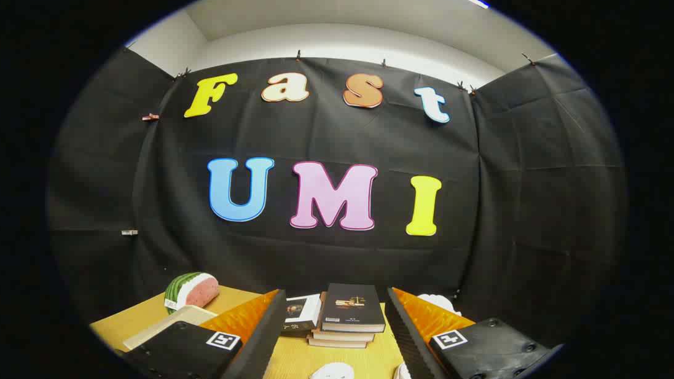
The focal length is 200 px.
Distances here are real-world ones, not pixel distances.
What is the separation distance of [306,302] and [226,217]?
1.909 feet

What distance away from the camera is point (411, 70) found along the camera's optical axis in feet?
3.344

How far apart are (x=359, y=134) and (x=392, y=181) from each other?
0.294 metres

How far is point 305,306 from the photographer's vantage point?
474 millimetres

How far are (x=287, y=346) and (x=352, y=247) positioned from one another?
1.799 ft

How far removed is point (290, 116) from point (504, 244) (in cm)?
126.8

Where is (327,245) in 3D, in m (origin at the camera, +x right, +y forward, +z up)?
(-0.040, 0.837, -0.275)

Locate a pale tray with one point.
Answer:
(153, 328)

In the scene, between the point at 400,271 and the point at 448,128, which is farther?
the point at 448,128

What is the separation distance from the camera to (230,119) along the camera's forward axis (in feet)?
2.908

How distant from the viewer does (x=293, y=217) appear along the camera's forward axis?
84.5 cm

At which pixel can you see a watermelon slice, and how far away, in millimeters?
(192, 290), 444 millimeters

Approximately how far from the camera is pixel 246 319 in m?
0.082

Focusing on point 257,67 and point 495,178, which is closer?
point 495,178

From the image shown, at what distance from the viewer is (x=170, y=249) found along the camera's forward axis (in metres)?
0.764

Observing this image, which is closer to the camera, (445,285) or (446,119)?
(445,285)

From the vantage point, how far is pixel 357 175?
88.5 centimetres

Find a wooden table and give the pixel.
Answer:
[310, 367]

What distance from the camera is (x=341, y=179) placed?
2.885ft

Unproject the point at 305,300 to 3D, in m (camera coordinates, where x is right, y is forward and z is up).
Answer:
(-0.099, 0.514, -0.380)
